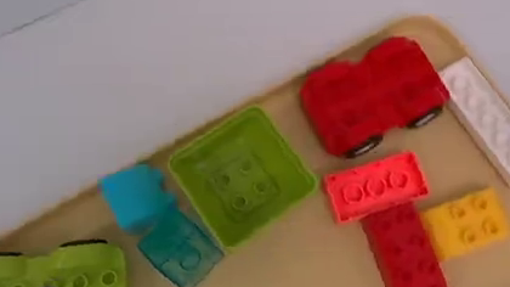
Input: To bring the green box located at (241,176) to the red toy vehicle, should the robot move it toward the left or the right side of the image?
Options: right | left
Output: right
Input: Is the green box located at (241,176) narrow enough to grasp if the fingers open to 0.046 meters?
Options: Yes | No
Output: No
Input: In image coordinates, is the yellow brick located at (463,225) located right or left of the green box located at (241,176)?
Options: left | right
Output: right
Input: Is a gripper opening of 0.055 meters wide enough to fit around the yellow brick located at (463,225)?
Options: No | Yes
Output: Yes
Input: Answer up or down. In the frame, which way is the red toy vehicle from the green box located at (241,176)?
Options: up | down
Output: up
